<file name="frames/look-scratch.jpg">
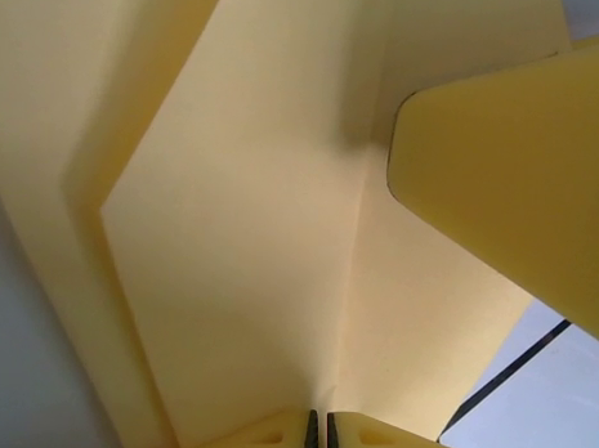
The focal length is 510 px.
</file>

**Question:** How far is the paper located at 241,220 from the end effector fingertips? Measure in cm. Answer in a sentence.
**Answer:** The distance from the fingertips to the paper located at 241,220 is 4 centimeters.

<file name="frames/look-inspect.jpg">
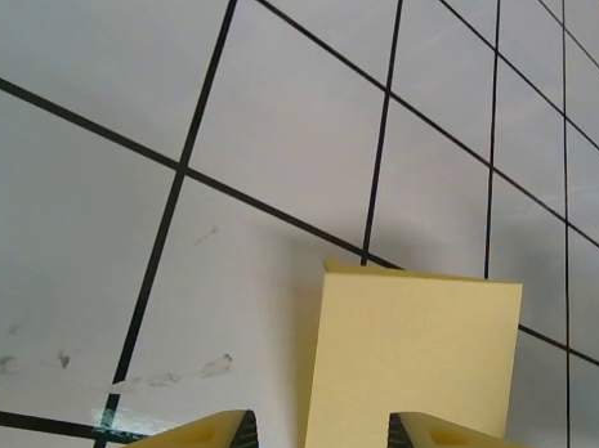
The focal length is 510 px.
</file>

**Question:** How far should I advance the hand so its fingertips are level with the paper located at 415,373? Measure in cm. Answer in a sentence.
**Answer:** The paper located at 415,373 lies ahead of the gripper tips, along the gripper axis, by 10 centimeters.

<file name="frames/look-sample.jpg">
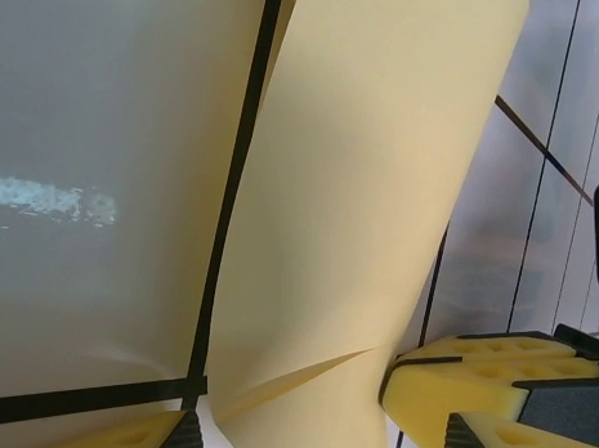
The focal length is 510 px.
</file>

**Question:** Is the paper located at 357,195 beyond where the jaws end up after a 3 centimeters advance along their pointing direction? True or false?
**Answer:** True

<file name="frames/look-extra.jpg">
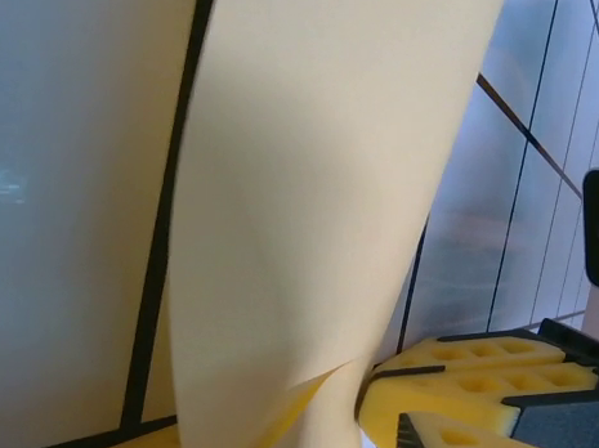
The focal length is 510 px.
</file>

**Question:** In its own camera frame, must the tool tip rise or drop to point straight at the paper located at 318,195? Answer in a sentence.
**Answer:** In the gripper's camera frame, the direction toward the paper located at 318,195 is up.

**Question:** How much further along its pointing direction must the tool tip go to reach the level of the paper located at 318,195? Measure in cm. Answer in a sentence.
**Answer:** The approach-axis offset between the TCP and the paper located at 318,195 is 2 centimeters.

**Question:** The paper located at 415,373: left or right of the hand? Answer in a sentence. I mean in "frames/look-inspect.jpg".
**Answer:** The lateral correction needed for the paper located at 415,373 is to the right.

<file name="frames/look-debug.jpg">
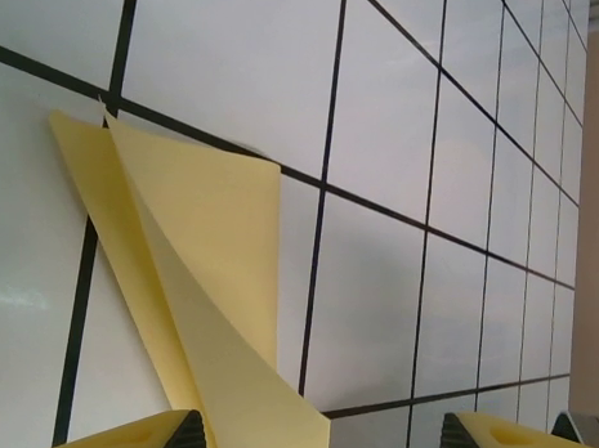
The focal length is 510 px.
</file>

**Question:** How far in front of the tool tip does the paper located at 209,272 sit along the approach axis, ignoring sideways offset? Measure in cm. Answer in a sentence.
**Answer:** The paper located at 209,272 lies ahead of the gripper tips, along the gripper axis, by 8 centimeters.

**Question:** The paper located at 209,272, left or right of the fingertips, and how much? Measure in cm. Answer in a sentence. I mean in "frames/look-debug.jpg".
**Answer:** I need to move sideways to line up with the paper located at 209,272, and the move is 4 centimeters to the left.

